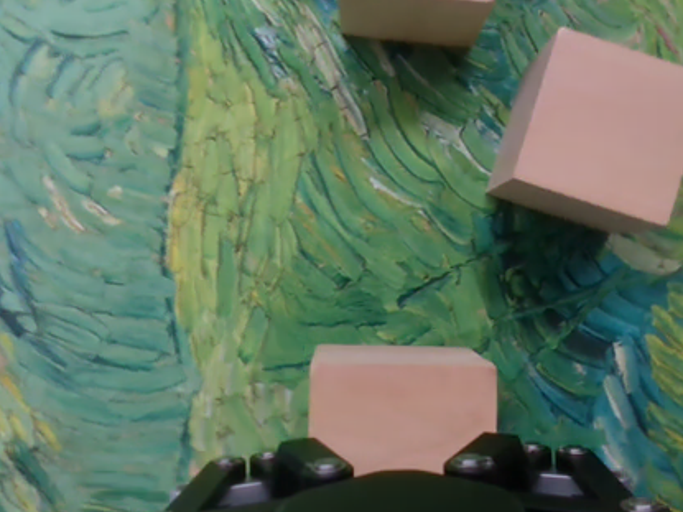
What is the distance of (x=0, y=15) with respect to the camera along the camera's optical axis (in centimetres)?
32.7

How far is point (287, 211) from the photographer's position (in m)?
0.325

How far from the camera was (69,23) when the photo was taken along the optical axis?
0.327 metres

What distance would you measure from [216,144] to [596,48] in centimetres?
16.1

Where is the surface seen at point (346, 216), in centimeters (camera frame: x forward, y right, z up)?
(32.4, 0.2, 1.7)

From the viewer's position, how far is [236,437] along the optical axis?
1.064 ft

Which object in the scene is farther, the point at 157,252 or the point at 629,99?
the point at 157,252

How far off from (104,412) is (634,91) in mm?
249

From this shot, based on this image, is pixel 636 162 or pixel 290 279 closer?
pixel 636 162

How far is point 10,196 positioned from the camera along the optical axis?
327mm

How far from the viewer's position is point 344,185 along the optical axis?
324 mm

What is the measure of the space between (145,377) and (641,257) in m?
0.221

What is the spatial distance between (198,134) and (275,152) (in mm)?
34

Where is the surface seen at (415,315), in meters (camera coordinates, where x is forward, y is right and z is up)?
(0.323, 0.032, -0.026)

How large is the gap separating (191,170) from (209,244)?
3.3cm

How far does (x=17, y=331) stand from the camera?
1.071 feet

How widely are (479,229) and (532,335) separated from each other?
0.170 ft

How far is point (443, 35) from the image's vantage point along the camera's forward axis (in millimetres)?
308

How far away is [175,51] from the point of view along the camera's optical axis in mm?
326

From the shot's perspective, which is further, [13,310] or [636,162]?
[13,310]

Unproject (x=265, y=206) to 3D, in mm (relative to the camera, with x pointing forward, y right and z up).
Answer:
(325, -32, 21)
